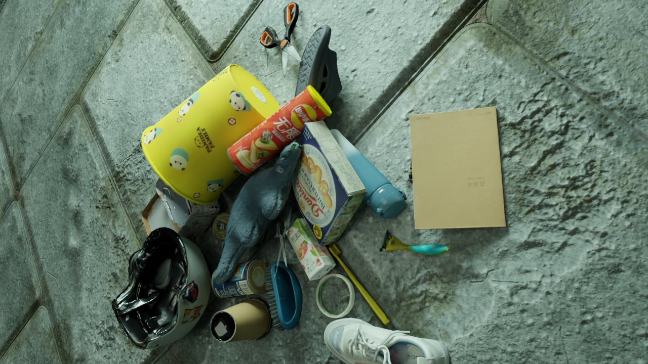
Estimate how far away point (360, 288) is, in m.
0.89
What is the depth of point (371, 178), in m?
0.87
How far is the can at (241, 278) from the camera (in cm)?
103.0
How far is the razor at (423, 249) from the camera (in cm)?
83.7
